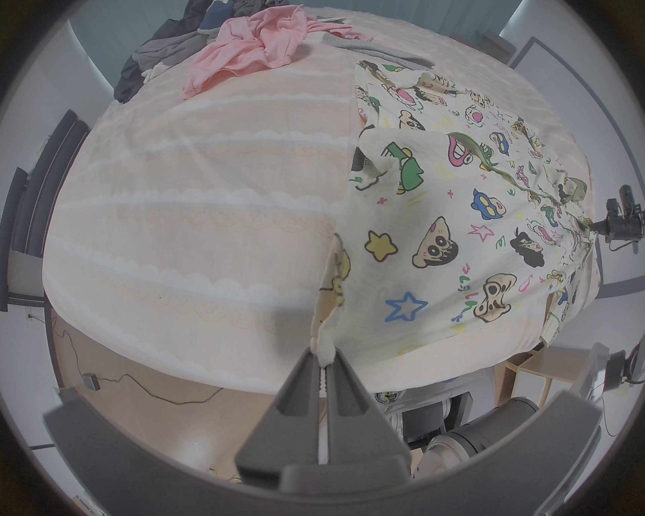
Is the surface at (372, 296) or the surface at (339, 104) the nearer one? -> Should be the surface at (372, 296).
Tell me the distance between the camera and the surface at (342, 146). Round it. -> Somewhere near 15 cm.
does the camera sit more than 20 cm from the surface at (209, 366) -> No.
